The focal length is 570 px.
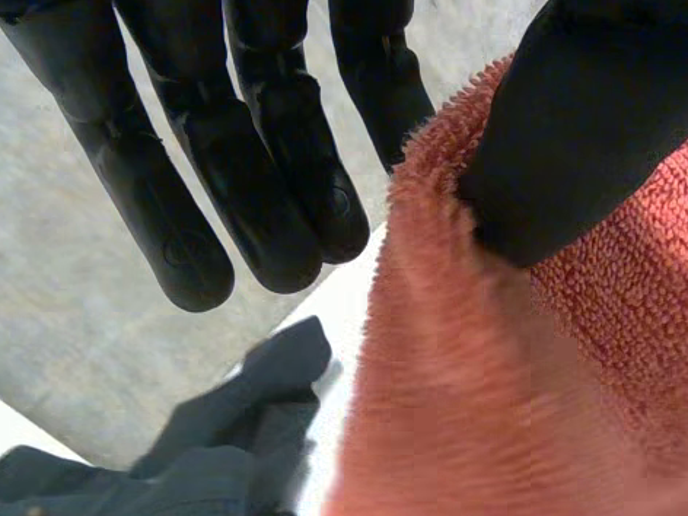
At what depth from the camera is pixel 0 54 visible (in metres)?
0.578

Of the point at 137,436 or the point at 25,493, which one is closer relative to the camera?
the point at 25,493

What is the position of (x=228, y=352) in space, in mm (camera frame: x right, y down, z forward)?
(-140, 114, 689)

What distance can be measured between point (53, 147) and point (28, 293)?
0.523 ft

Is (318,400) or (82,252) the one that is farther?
(82,252)

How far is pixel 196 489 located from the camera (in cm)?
28.4

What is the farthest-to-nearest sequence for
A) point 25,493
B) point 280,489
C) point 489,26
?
point 489,26
point 25,493
point 280,489

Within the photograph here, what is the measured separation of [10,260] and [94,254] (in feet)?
0.274

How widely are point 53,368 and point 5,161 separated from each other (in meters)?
0.229

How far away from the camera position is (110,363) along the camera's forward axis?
65.4 cm

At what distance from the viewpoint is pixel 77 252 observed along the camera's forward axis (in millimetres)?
626

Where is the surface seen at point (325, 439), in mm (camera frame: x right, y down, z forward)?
(-13, 134, 413)

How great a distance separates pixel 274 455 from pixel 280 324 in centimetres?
33.2

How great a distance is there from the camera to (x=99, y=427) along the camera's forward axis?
66.2 centimetres

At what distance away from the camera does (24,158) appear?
23.53 inches

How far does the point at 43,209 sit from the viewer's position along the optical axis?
610 mm

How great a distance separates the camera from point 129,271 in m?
0.644

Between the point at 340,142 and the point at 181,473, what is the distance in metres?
0.470

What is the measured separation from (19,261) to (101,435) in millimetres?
221

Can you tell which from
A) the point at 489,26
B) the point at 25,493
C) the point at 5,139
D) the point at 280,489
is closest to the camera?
the point at 280,489

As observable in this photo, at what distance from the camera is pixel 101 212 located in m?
0.626

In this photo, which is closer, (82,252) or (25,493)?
(25,493)

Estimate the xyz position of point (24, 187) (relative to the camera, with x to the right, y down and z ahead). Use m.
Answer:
(-0.334, -0.074, 0.602)
